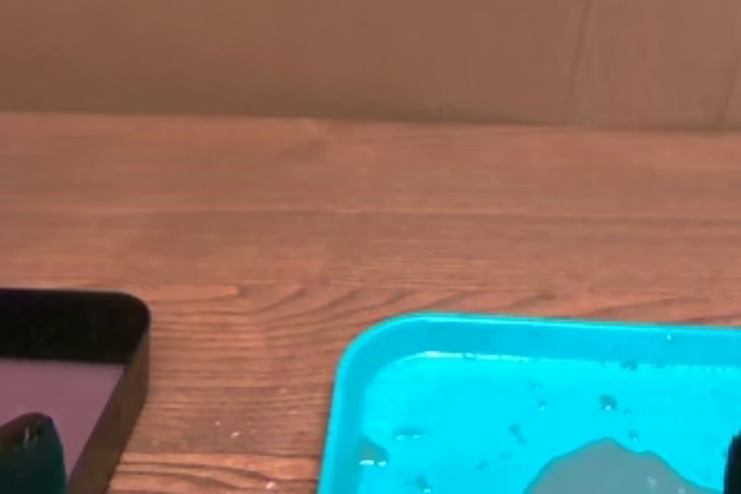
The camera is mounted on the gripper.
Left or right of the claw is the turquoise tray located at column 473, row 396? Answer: Right.
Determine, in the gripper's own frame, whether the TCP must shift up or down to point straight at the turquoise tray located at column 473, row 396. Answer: Down.
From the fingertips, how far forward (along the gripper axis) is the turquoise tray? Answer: 7.2 inches.
